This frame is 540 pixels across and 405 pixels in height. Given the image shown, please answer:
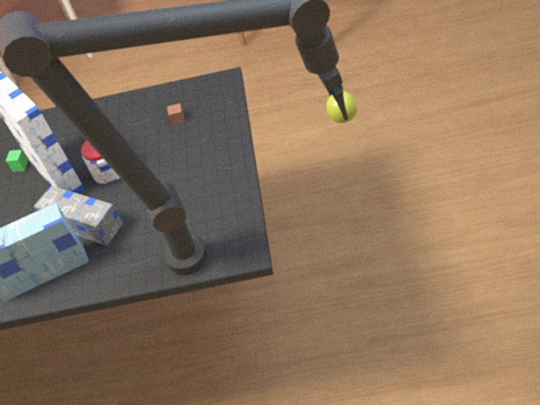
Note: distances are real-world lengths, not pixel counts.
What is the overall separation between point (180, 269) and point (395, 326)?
86.2cm

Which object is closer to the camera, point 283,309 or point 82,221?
point 82,221

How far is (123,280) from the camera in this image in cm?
155.9

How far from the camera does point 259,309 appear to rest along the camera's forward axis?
223.2cm

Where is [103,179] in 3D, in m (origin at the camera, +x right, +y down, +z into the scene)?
(-0.421, -0.059, 1.746)

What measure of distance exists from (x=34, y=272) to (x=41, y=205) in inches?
6.97

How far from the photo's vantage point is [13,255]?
1497 millimetres

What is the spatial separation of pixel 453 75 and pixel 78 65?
1.719 meters

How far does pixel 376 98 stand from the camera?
9.088 feet

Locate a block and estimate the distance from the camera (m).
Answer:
(17, 160), 1.822 m

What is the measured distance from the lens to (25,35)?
1021mm

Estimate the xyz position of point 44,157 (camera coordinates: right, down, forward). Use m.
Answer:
(-0.533, -0.107, 1.630)

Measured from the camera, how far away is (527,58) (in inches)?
109.01

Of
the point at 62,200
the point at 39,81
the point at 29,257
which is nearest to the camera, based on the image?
the point at 39,81

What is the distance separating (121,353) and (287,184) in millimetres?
846

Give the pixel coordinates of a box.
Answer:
[83, 214]

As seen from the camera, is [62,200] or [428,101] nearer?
[62,200]

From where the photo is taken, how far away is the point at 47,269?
1569mm

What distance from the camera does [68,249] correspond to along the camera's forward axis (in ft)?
5.106
